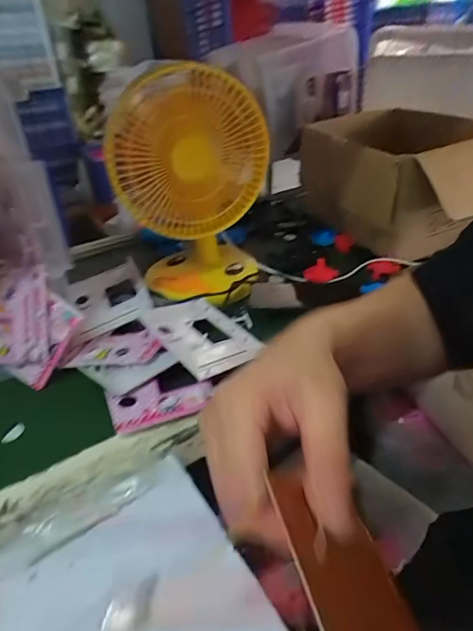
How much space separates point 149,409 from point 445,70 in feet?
4.687

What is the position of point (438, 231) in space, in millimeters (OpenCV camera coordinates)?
(333, -138, 680)

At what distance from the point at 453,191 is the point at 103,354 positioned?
625 millimetres

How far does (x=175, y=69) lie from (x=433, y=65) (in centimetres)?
112.9

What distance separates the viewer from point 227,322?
0.592 meters

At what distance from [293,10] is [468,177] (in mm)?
2070

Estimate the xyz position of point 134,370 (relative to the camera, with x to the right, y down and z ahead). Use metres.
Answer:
(-0.122, 0.065, 0.493)

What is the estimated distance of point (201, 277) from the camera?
2.263 feet

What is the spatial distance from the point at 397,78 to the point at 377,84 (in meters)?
0.089

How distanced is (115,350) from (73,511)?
7.93 inches

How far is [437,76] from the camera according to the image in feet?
4.259

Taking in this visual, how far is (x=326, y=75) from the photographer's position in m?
1.258

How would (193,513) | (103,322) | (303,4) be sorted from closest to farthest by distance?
(193,513)
(103,322)
(303,4)

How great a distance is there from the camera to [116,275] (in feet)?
2.169

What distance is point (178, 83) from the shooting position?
20.71 inches

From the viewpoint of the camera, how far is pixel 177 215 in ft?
1.907

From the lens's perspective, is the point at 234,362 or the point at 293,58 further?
the point at 293,58

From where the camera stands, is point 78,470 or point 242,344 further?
point 242,344

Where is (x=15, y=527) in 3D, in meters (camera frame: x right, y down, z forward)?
(-0.191, 0.183, 0.357)

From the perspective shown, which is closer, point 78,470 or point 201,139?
point 78,470

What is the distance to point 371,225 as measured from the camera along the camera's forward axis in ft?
2.362

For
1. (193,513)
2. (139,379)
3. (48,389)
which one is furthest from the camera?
(48,389)

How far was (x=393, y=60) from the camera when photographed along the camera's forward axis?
1164 mm
